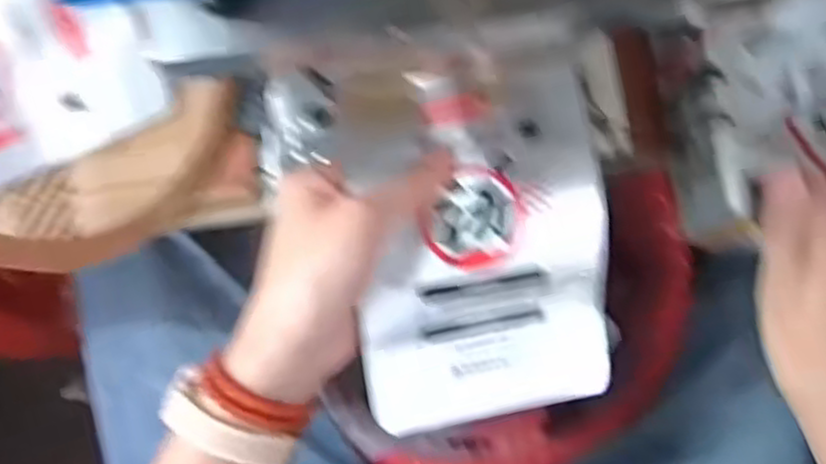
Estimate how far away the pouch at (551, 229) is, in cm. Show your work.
Endpoints: (539, 69), (537, 407)
Actual size: about 16.1 cm
Size in pixels = sqrt((539 - 537)^2 + (407 - 69)^2) = 338 px
Focal length: about 760 px
Depth = focal length * actual size / size in pixels = 760 * 16.1 / 338 = 36.2 cm
